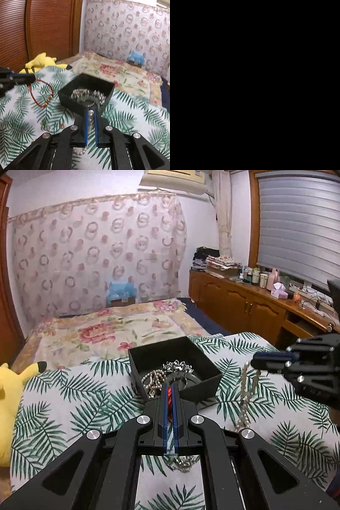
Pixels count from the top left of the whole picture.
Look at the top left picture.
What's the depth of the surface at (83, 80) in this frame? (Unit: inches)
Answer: About 13.0 inches
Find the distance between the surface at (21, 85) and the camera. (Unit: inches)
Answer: About 13.8 inches
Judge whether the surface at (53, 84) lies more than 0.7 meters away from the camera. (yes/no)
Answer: No
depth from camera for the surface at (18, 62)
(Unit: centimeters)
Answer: About 76.2 centimeters
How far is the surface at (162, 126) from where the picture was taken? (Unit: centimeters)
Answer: About 18.8 centimeters
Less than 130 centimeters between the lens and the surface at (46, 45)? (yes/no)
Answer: Yes
